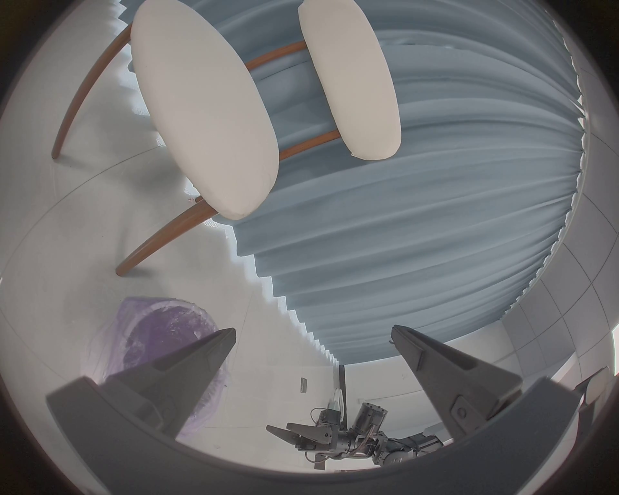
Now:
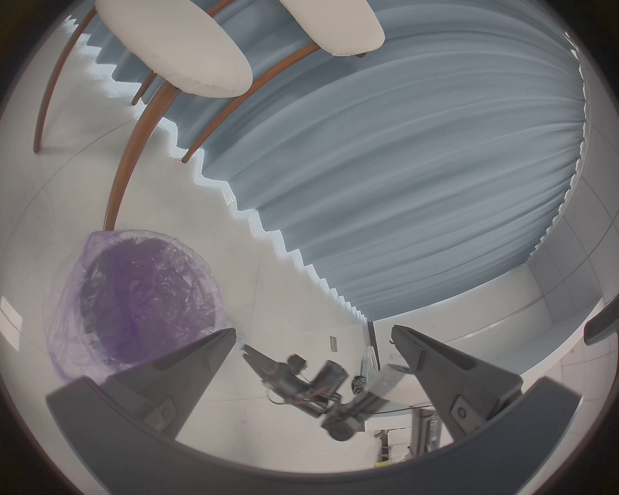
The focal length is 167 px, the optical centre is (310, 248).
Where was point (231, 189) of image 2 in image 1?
[234, 234]
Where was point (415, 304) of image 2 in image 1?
[387, 353]
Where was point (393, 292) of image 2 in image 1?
[367, 341]
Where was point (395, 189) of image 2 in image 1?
[380, 258]
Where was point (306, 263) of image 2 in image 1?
[289, 308]
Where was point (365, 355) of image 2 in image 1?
[332, 398]
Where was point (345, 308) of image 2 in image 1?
[319, 350]
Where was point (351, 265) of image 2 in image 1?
[331, 314]
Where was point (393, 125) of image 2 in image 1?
[388, 212]
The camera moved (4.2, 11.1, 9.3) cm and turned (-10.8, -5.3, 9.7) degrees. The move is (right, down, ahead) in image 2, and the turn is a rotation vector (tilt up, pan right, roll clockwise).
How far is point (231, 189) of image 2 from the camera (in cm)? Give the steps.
Same point in image 1: (234, 234)
Lens distortion: too large to triangulate
Estimated depth ~ 71.1 cm
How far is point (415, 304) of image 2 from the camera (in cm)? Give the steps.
Same point in image 1: (387, 353)
Lens distortion: too large to triangulate
Estimated depth ~ 202.7 cm
